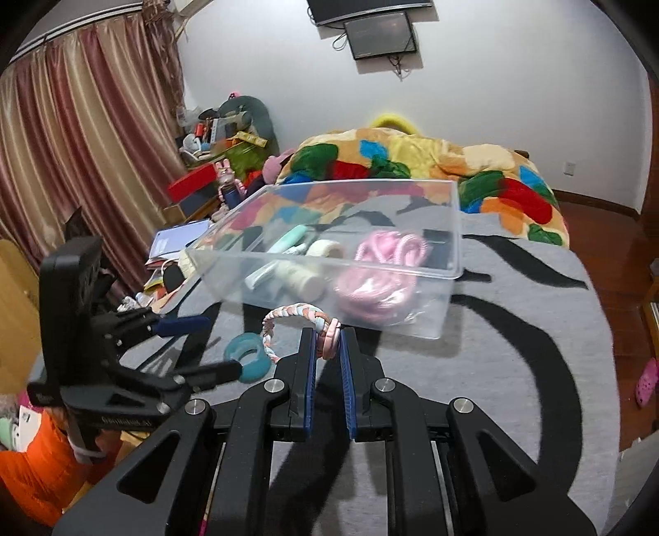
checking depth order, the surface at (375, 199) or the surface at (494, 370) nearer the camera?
the surface at (494, 370)
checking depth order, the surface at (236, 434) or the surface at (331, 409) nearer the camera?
the surface at (236, 434)
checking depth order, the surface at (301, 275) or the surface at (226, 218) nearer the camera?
the surface at (301, 275)
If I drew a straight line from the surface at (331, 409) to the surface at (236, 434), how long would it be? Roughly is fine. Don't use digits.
twelve centimetres
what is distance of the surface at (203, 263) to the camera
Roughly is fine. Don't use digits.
twenty-five centimetres
